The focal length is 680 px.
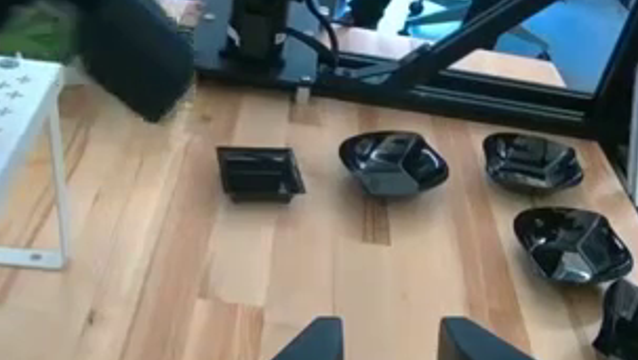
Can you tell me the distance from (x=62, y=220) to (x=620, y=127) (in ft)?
1.749

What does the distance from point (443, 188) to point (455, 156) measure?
5.9 centimetres

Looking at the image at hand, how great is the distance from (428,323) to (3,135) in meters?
0.278

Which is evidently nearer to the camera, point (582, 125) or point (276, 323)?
point (276, 323)

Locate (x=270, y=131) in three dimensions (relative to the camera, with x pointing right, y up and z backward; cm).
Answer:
(-4.3, 4.2, -61.3)

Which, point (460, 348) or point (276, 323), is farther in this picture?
point (276, 323)

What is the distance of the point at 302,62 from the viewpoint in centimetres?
68.2

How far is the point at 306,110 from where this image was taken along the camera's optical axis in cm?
65.3

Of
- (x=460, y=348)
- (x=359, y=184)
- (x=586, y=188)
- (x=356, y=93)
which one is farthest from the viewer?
(x=356, y=93)

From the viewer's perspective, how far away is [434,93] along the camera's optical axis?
0.685 meters

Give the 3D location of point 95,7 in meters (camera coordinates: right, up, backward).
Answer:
(-0.068, 0.053, -0.215)

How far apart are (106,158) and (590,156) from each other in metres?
0.453

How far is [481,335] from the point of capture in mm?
96

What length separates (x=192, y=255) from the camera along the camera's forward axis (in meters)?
0.464

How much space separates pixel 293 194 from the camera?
0.528m

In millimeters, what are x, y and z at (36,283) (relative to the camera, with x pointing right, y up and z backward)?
(-175, -64, -421)

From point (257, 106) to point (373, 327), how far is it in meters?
0.282

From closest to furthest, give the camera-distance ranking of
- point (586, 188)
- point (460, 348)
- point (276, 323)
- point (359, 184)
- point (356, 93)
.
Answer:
point (460, 348) → point (276, 323) → point (359, 184) → point (586, 188) → point (356, 93)

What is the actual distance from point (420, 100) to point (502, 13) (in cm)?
11.0

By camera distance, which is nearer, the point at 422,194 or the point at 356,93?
the point at 422,194

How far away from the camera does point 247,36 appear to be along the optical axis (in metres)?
0.654

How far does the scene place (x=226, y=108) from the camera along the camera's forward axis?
632mm

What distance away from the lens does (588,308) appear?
1.582ft
